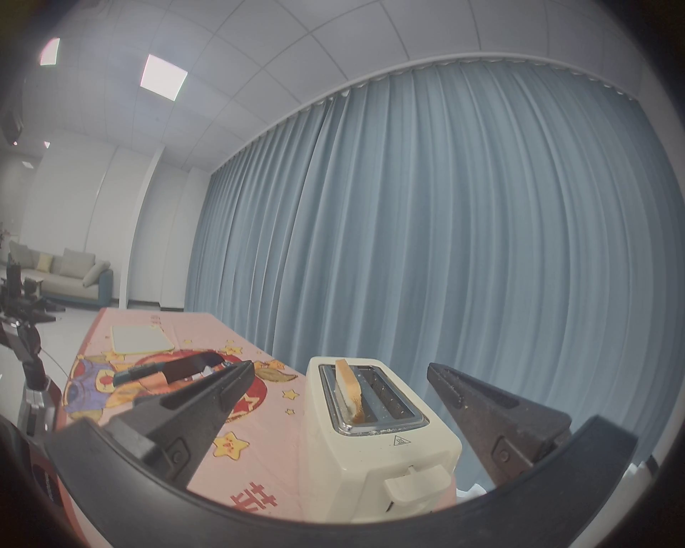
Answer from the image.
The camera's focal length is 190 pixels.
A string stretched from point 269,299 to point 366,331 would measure 32 in.
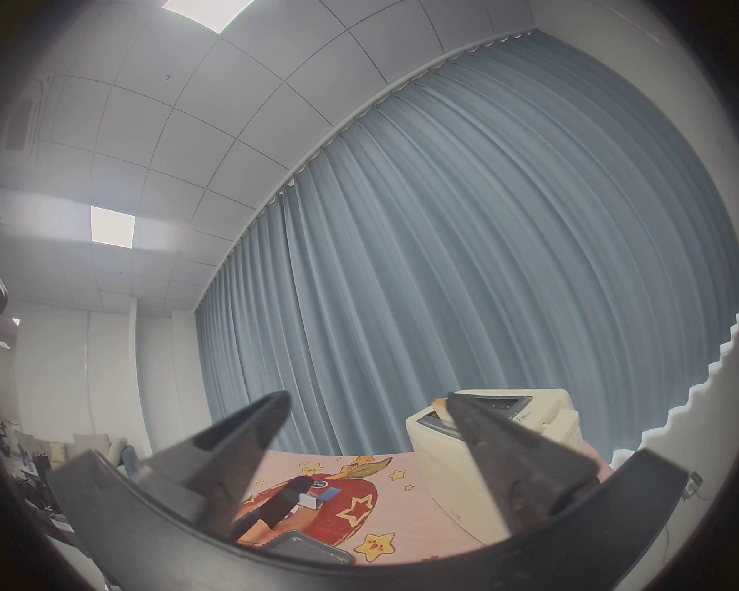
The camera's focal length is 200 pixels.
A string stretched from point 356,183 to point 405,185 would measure 15 in.
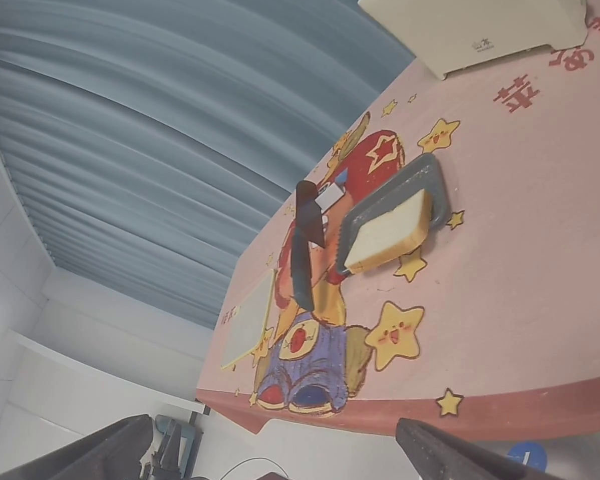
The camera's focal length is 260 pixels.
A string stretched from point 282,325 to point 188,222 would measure 61 in.
